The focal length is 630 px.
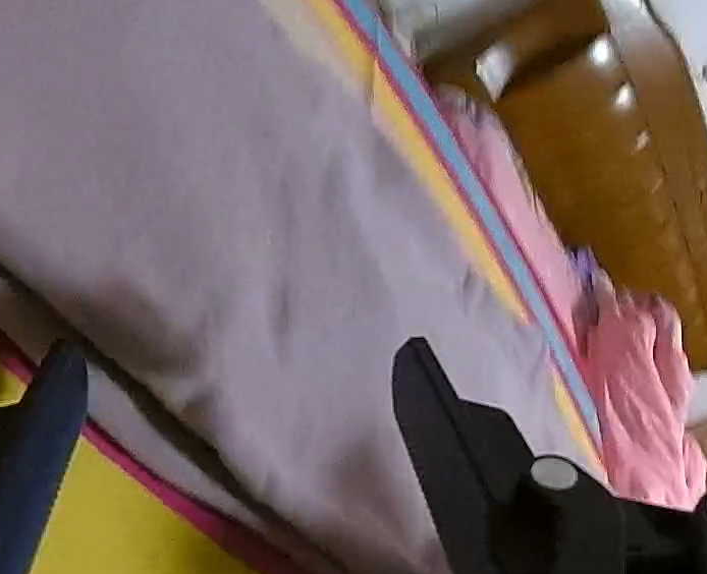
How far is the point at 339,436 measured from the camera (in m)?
0.20

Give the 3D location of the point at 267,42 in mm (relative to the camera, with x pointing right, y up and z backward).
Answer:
(-34, 100, -244)

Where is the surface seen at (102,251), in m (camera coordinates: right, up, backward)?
(-0.057, 0.007, -0.135)

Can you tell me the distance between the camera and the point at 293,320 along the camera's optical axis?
196 mm

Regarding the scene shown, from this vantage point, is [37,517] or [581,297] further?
[581,297]

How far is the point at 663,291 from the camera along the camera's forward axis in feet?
6.66

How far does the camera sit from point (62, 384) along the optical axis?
0.10 metres

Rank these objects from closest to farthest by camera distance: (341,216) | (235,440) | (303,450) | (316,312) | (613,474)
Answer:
1. (235,440)
2. (303,450)
3. (316,312)
4. (341,216)
5. (613,474)

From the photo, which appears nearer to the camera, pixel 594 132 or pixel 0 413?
pixel 0 413

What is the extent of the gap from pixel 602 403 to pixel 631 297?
0.45 m

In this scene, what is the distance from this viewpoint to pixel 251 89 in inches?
8.59

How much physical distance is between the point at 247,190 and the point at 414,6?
4.772 ft

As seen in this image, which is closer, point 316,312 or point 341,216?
point 316,312

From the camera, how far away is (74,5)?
0.15 metres

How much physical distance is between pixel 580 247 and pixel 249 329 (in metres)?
1.88

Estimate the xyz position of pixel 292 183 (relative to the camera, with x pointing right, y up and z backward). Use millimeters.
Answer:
(-21, 37, -221)

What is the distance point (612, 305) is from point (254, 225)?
1621mm

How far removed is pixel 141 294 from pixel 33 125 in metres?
0.05

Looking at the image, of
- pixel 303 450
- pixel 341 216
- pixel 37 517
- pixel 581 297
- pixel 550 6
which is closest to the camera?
pixel 37 517

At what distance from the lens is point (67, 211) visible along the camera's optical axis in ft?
0.43

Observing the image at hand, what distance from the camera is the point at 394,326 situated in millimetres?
257

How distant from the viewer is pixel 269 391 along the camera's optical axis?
6.78 inches

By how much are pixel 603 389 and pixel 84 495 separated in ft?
4.70
